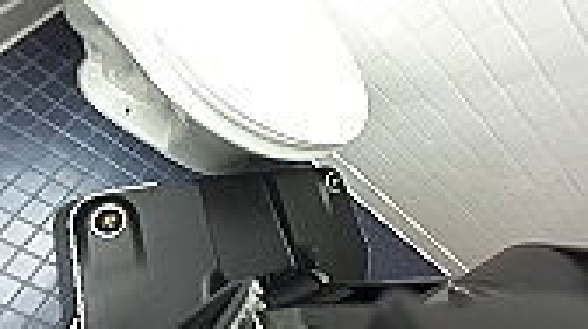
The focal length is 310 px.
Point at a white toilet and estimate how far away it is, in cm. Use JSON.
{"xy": [222, 78], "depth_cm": 51.4}
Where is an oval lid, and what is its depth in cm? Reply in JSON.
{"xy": [257, 50], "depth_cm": 58.6}
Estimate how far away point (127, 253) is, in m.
0.53
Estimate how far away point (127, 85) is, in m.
0.82
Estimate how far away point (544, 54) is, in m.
0.64
